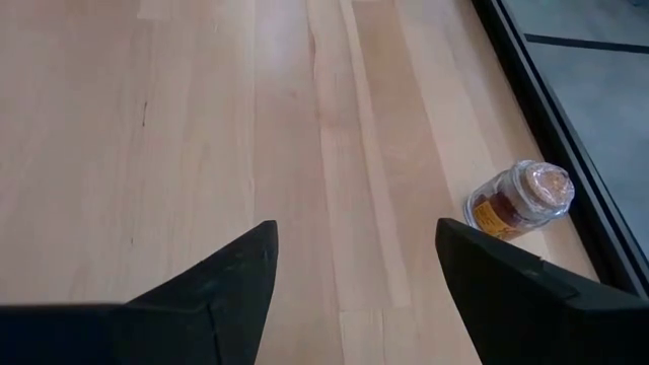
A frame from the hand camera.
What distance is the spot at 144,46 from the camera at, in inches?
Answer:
Depth: 10 in.
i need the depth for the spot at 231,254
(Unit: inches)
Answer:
Maybe 3 in.
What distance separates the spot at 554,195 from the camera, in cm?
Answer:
About 19 cm.
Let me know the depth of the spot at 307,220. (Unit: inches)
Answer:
Roughly 8 in from the viewpoint.
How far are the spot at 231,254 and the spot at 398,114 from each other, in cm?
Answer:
I'd say 22 cm.
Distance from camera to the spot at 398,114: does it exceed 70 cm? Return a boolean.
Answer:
false
